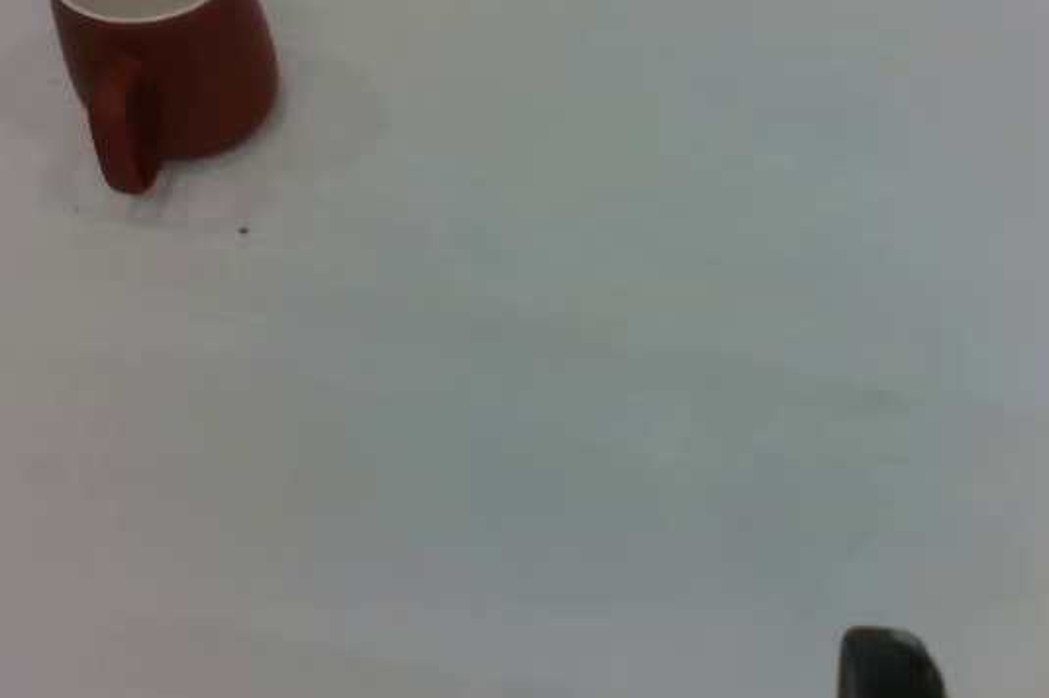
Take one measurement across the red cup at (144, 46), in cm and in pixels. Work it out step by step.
Actual span ≈ 8.9 cm
Edge pixels: (70, 72), (261, 7)
Span in pixels = √((261 − 70)² + (72 − 7)²) = 202 px
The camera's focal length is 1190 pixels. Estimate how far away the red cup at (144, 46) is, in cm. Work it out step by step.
Distance from the camera = focal length × actual span / span in pixels = 1190 × 8.9 / 202 = 52.4 cm
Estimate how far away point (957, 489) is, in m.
0.501
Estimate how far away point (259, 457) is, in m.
0.496
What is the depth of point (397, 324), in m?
0.534
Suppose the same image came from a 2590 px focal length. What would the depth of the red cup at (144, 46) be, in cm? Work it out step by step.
Distance from the camera = focal length × actual span / span in pixels = 2590 × 8.9 / 202 = 114.1 cm
